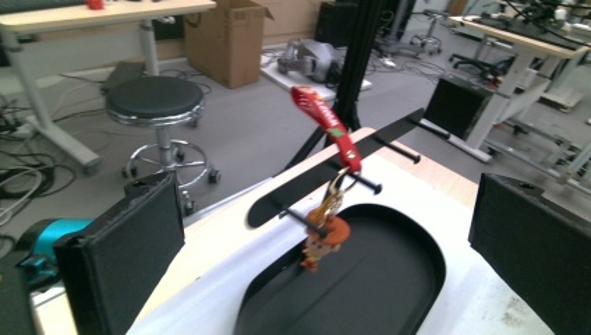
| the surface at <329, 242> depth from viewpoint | 0.9 feet. |
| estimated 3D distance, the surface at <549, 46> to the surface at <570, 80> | 7.9 feet. |
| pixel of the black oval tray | <395, 286> |
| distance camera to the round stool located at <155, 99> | 3.2 feet. |
